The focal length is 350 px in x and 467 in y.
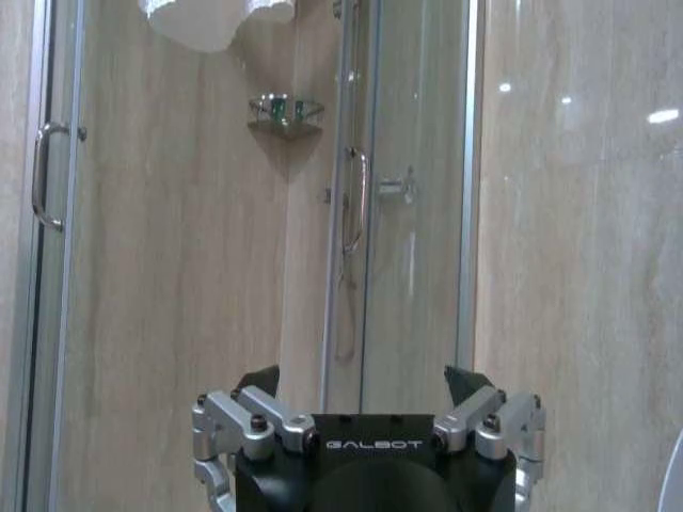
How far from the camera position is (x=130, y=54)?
113.9 centimetres

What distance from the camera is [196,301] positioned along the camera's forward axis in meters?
1.300

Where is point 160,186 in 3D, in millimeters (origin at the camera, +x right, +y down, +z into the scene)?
(-638, -191, 1208)

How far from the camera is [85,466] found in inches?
42.22

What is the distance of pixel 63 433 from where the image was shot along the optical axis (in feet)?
3.335

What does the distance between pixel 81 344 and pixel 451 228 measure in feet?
3.730

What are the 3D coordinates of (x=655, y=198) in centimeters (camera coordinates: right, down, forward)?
(59.4, -8.5, 65.5)

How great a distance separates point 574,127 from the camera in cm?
75.5

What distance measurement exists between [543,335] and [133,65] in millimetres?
1350

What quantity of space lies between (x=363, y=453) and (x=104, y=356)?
1264 mm

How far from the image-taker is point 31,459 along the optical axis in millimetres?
967

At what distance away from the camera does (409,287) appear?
107.1 centimetres

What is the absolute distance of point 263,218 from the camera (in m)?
1.472

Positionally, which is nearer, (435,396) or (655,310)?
(655,310)

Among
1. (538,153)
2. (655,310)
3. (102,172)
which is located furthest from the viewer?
(102,172)

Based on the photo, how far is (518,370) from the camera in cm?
82.1

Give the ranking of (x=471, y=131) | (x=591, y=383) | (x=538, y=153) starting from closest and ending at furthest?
(x=591, y=383), (x=538, y=153), (x=471, y=131)

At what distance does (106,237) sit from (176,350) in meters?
0.369

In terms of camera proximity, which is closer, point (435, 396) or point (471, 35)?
point (471, 35)

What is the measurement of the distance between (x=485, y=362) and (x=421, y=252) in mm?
297

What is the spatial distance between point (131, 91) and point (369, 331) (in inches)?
39.01

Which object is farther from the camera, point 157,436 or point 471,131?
point 157,436

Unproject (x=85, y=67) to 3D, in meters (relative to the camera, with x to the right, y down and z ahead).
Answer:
(-0.768, -0.427, 1.033)
